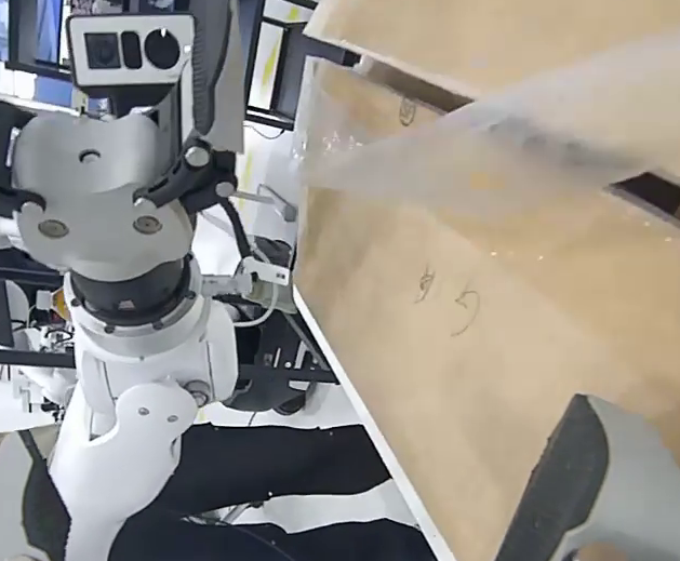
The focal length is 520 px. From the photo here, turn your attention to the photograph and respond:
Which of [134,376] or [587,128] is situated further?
[134,376]

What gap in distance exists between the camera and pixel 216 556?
0.788 metres

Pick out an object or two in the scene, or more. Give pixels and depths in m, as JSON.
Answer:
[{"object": "tape", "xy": [614, 99], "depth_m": 0.109}]

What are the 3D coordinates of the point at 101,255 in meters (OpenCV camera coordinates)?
(-0.105, -0.009, 0.227)

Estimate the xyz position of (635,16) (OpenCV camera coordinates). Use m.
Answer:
(0.058, -0.052, 0.112)

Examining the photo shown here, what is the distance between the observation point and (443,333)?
0.172 metres

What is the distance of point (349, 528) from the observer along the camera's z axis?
3.211ft

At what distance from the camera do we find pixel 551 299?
133 millimetres

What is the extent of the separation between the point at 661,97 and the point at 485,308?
7.1 cm

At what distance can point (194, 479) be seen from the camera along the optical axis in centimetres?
84.9

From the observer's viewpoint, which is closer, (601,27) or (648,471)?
(648,471)

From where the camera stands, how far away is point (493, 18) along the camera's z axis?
0.493 ft

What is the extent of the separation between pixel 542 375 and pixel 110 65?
0.824 ft

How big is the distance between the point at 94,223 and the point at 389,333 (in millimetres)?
127

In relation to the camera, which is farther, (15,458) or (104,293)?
(104,293)

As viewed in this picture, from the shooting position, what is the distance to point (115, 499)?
0.330 metres

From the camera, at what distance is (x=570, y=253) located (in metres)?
0.130

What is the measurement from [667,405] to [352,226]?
16.0 cm
